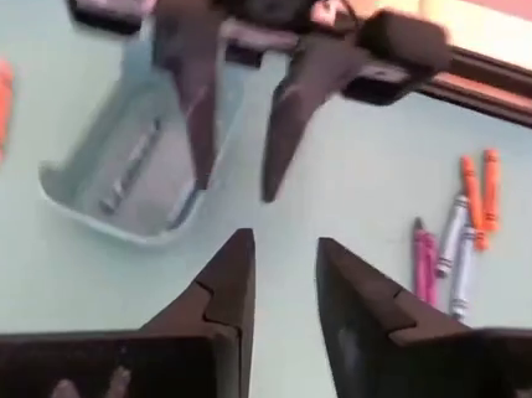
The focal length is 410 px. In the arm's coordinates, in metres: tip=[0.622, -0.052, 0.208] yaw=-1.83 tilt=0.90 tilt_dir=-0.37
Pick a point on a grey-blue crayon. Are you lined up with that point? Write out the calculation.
Grey-blue crayon: pixel (459, 213)
Going straight down, the gripper lands at: (230, 359)
Error right in the image ~ 0.187 m
Error up in the image ~ 0.114 m
Image right, in the arm's axes = (cos(yaw), sin(yaw)) = (cos(-1.83), sin(-1.83)) = (-0.256, -0.967)
Image up, in the arm's axes = (-sin(yaw), cos(yaw)) = (0.967, -0.256)
Move = error right * image right + error up * image up = 0.187 * (-0.256, -0.967) + 0.114 * (0.967, -0.256) = (0.062, -0.210) m
Goal = tip + move = (0.622, -0.052) + (0.062, -0.210) = (0.684, -0.262) m
Length of the move = sqrt(0.062**2 + (-0.210)**2) = 0.219 m
Lined up (within 0.02 m)? 0.219 >= 0.02, so no
